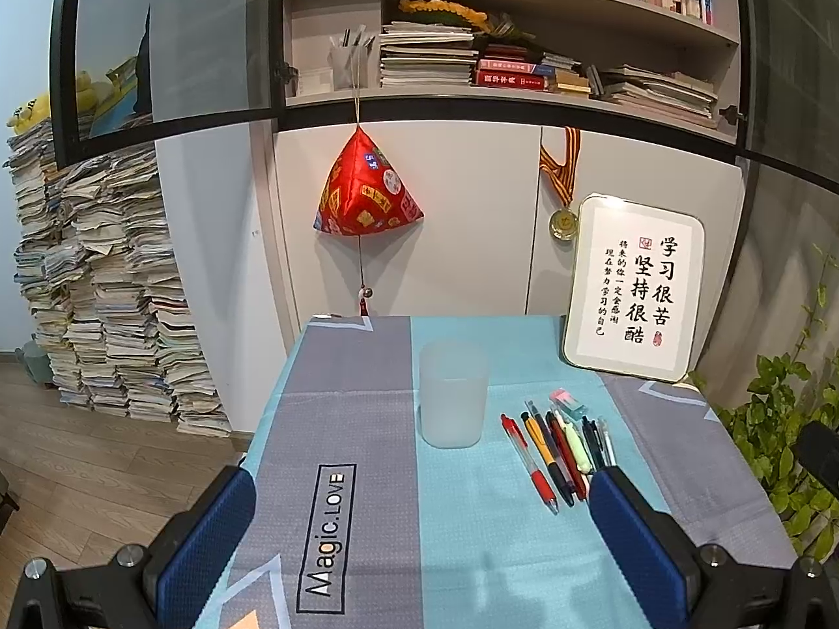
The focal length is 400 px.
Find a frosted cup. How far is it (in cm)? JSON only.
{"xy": [452, 366], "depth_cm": 40.2}
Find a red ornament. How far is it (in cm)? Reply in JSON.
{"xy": [365, 199], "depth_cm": 59.8}
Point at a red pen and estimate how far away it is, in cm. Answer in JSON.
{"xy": [514, 434], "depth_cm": 42.4}
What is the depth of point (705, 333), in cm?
89.1
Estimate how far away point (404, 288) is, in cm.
84.0
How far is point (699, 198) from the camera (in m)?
0.69
